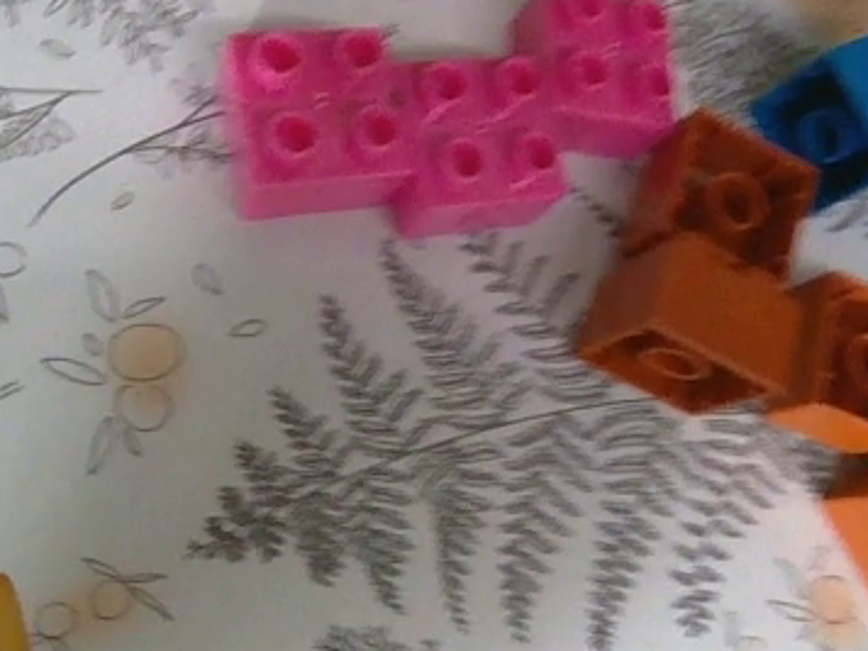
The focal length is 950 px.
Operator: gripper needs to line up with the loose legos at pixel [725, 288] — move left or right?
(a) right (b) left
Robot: a
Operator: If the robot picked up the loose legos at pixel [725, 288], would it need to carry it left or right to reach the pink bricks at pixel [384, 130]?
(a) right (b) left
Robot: b
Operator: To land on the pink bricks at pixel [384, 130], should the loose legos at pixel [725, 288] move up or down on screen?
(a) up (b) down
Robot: a
